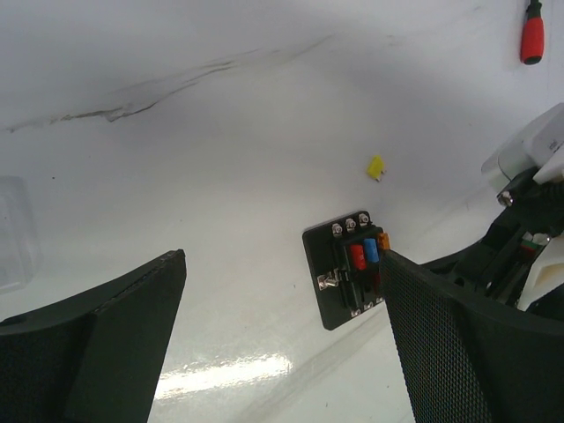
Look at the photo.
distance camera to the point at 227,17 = 9.7 in
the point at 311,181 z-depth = 11.1 in
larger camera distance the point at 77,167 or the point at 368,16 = The point at 368,16
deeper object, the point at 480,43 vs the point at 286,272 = The point at 480,43
